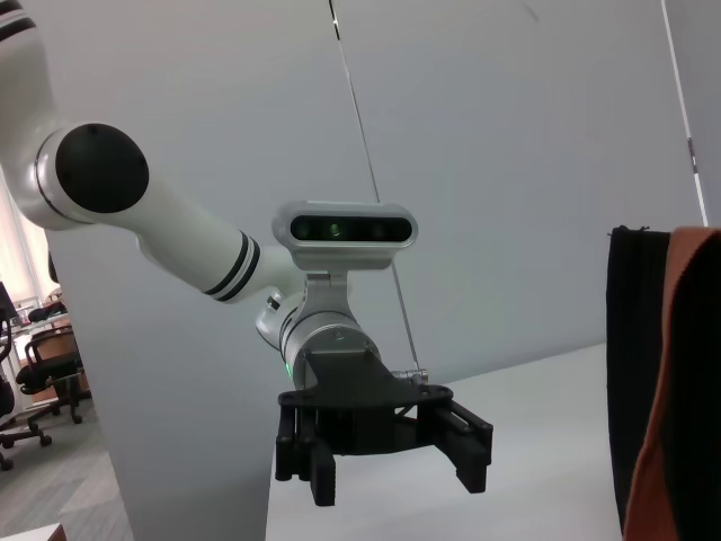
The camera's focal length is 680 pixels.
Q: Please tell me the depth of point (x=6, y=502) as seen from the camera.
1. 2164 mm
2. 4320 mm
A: 1
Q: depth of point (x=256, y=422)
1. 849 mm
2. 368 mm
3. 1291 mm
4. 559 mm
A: 1
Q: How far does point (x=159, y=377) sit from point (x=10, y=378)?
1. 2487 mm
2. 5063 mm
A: 1
